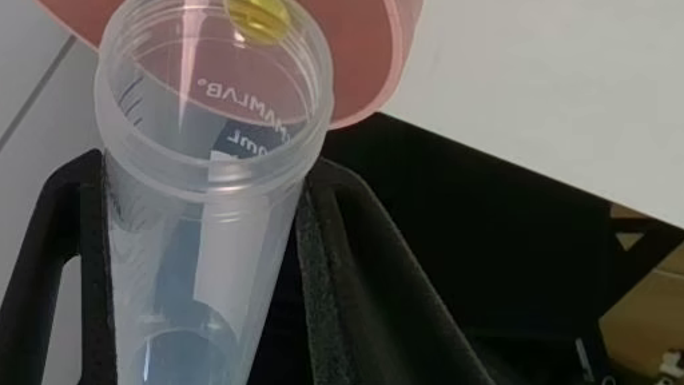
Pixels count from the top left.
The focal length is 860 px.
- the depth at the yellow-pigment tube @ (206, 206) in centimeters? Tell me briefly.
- I'd estimate 11.4 cm.
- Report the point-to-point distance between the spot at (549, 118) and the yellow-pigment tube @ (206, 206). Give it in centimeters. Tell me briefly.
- approx 26.4 cm
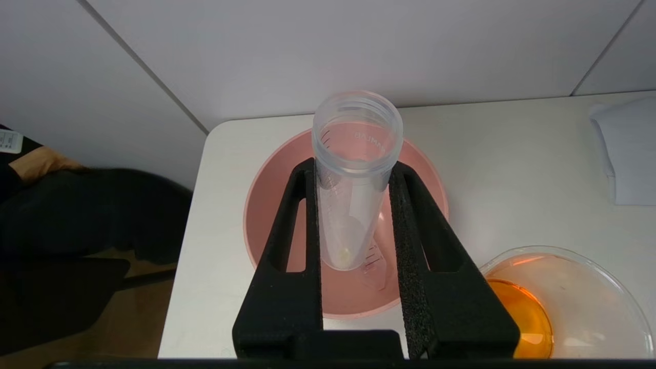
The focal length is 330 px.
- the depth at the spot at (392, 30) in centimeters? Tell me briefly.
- I'd estimate 26.2 cm.
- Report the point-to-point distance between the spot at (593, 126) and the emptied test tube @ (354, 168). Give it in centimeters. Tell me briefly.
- approx 31.4 cm
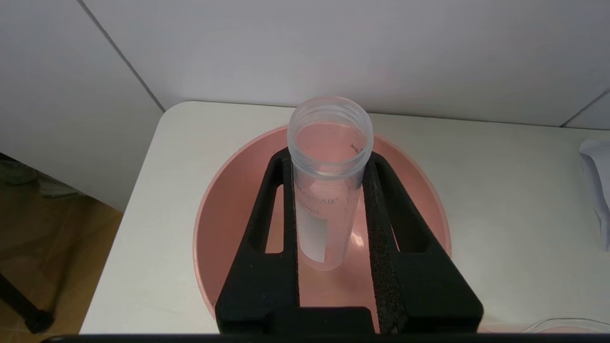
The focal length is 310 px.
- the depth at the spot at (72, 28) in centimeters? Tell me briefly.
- I'd estimate 24.3 cm.
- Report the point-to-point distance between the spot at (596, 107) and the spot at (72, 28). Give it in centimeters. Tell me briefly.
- approx 43.9 cm
